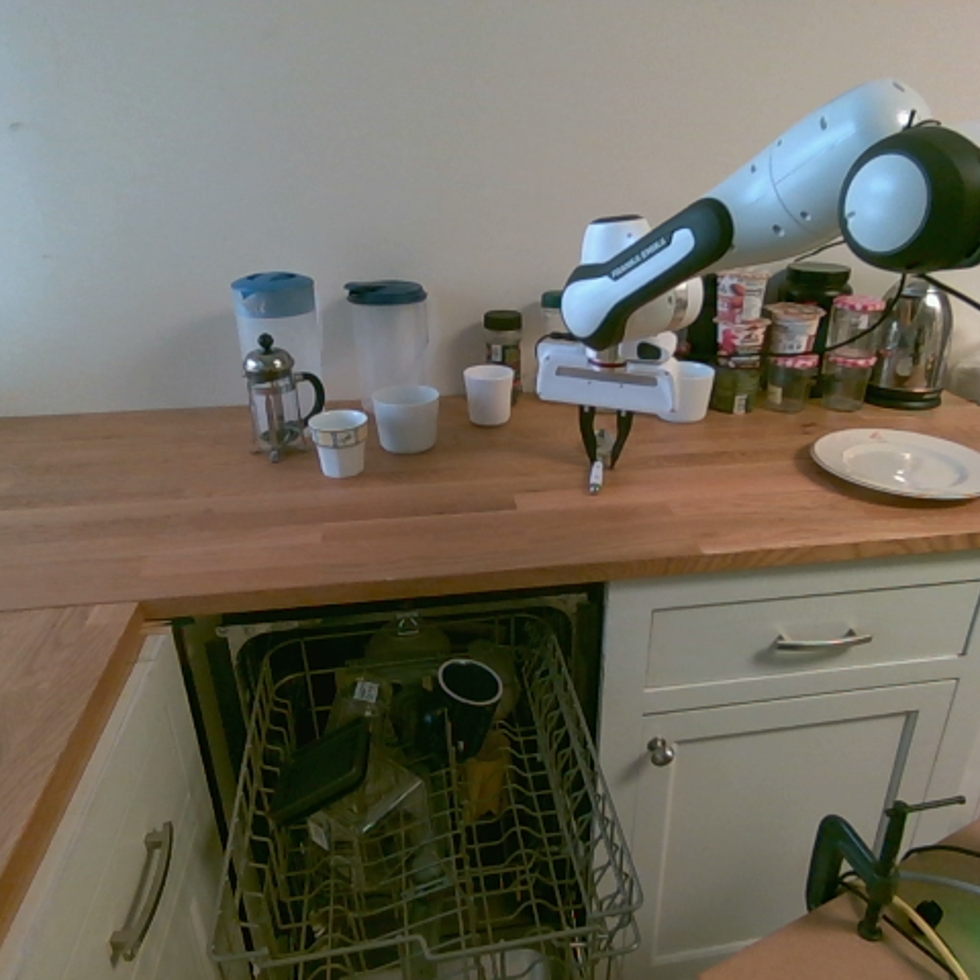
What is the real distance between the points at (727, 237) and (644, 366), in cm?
30.5
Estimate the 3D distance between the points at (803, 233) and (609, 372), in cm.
38.5
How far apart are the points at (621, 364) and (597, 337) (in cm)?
16.8
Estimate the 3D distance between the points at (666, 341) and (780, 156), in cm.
35.1
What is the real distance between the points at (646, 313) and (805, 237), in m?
0.213
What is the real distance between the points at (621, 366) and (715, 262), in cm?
30.1
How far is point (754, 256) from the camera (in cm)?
78.5
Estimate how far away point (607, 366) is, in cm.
108.2
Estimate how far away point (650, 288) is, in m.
0.845
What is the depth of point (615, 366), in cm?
108.2
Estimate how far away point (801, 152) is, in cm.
70.8
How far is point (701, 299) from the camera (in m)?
0.966
